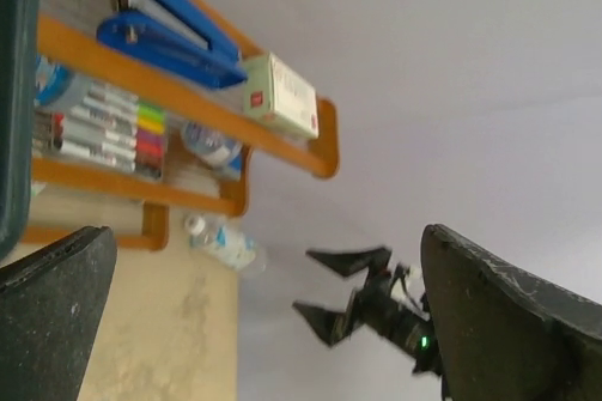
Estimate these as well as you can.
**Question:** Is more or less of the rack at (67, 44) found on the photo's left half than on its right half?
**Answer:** More.

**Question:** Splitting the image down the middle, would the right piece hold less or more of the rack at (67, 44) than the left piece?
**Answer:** Less.

